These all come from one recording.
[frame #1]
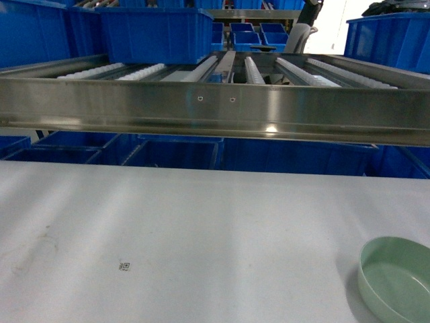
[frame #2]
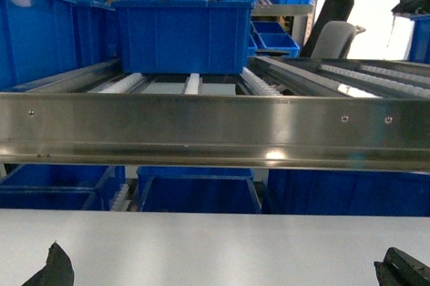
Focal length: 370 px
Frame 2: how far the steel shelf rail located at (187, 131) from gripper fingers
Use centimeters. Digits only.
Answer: 40.8
